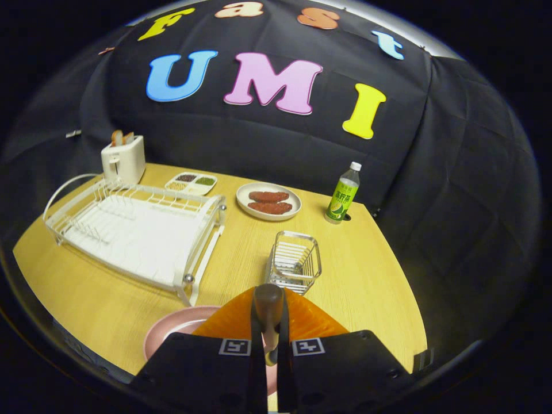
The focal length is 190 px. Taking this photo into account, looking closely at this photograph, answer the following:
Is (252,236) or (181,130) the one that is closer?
(252,236)

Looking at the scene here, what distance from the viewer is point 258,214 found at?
49.4 centimetres

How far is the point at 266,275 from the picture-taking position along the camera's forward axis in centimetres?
31.3

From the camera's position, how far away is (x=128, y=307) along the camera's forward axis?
19.3cm

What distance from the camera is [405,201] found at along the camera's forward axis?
804 mm

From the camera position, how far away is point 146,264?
28.0cm

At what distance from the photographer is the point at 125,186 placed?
459 millimetres

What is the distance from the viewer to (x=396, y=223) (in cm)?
84.3

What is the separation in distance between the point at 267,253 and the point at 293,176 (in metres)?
0.506

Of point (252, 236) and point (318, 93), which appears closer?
point (252, 236)

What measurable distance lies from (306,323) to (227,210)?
459 mm

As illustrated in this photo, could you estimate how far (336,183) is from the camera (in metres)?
0.850

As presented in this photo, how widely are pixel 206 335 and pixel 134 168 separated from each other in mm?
624

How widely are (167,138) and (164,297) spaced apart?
72.6cm

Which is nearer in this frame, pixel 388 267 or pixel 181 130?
pixel 388 267

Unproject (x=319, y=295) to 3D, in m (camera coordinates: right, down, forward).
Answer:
(0.085, 0.192, 0.313)

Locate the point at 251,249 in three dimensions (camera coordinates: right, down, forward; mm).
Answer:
(-53, 106, 395)

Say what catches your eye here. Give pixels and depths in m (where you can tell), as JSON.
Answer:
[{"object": "small wire basket", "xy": [294, 261]}, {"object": "white wire dish rack", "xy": [140, 230]}, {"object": "green bottle", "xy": [342, 195], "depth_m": 0.517}, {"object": "round pink plate", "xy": [164, 328], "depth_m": 0.169}, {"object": "divided tray", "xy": [191, 183], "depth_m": 0.575}, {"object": "light wooden tabletop", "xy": [359, 282], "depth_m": 0.357}]
